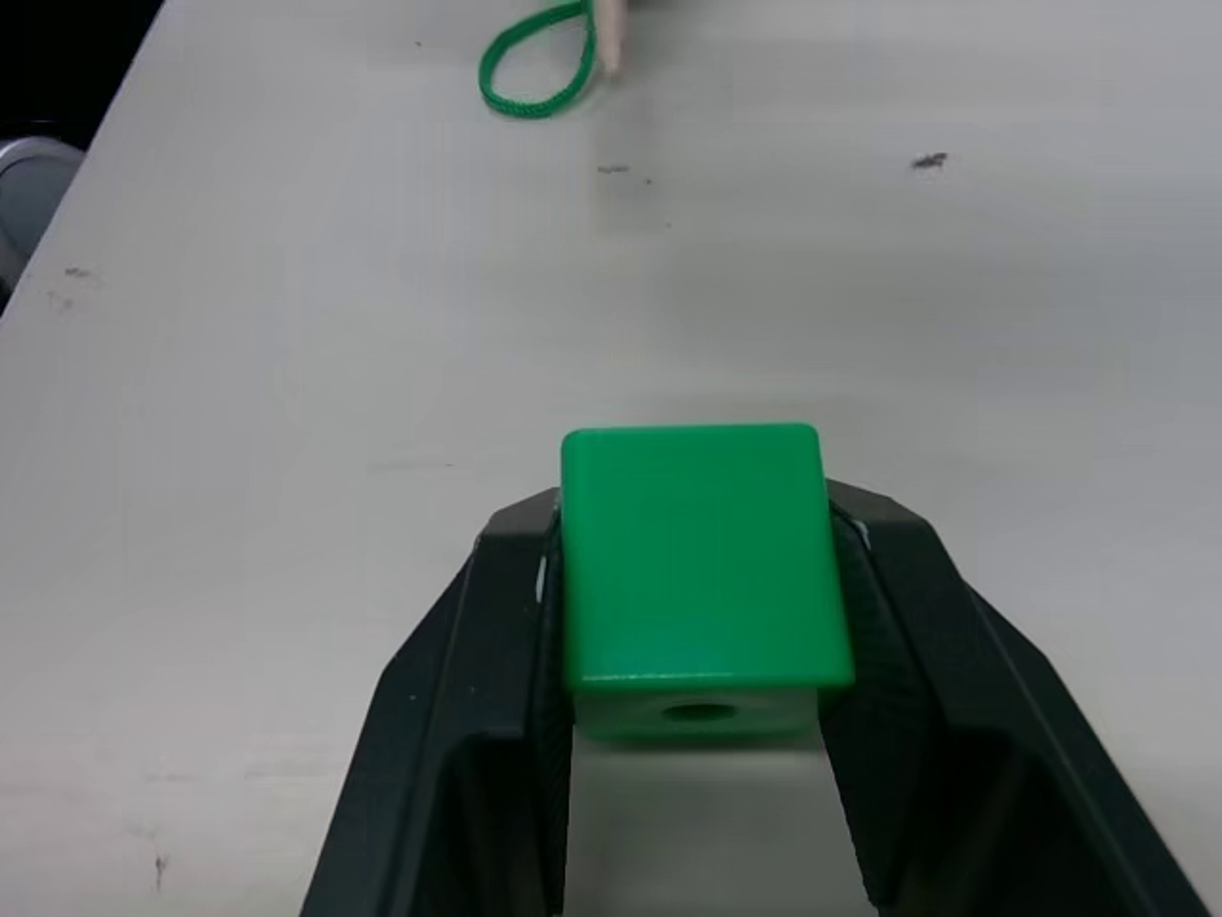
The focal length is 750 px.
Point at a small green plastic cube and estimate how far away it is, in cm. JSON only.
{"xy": [701, 570], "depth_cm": 7.4}
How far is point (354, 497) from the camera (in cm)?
11.1
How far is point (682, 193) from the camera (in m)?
0.143
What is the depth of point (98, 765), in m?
0.095
